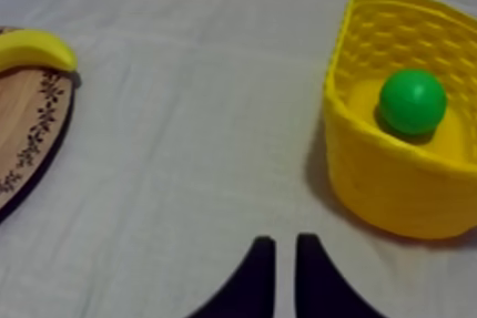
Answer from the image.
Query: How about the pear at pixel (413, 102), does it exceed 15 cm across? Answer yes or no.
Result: No.
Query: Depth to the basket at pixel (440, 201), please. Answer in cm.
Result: 27.3 cm.
